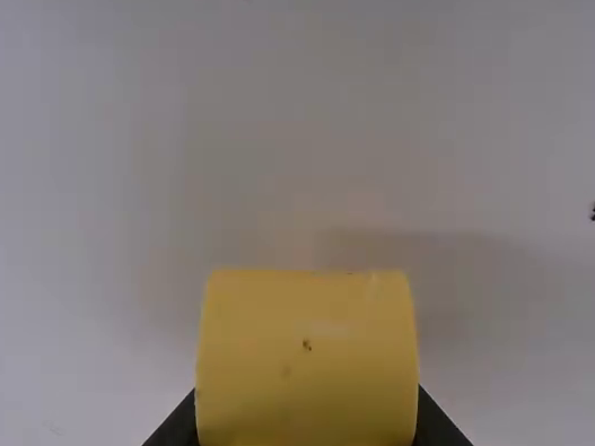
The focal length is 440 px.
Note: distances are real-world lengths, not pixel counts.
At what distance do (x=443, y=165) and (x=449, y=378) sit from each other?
0.188 feet

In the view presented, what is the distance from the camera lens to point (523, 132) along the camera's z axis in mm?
76

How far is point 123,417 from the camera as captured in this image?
0.126m

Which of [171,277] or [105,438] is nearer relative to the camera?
[171,277]

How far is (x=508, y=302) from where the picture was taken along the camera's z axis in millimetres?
94

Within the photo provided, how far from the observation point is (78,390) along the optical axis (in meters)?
0.121

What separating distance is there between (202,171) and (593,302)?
0.283ft

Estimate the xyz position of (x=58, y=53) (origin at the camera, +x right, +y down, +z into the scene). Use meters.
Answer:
(-0.041, -0.029, 0.076)

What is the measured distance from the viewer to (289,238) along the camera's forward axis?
0.091m

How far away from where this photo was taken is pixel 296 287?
0.073 m

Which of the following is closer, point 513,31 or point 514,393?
point 513,31

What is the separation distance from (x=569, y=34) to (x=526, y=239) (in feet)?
0.123

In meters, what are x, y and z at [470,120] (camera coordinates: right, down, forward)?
(0.030, -0.018, 0.076)

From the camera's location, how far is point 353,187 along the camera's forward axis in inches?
3.30

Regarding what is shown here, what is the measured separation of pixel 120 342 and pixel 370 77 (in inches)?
3.42

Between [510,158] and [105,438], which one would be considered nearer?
[510,158]

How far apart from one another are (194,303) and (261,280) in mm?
33

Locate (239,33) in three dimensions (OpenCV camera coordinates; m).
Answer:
(-0.009, -0.031, 0.072)

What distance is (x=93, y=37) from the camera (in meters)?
0.074

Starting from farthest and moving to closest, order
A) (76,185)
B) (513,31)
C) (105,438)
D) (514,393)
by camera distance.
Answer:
1. (105,438)
2. (514,393)
3. (76,185)
4. (513,31)

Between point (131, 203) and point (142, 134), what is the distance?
0.015 meters

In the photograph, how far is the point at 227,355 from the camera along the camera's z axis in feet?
0.229

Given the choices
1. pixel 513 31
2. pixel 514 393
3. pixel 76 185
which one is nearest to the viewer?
pixel 513 31
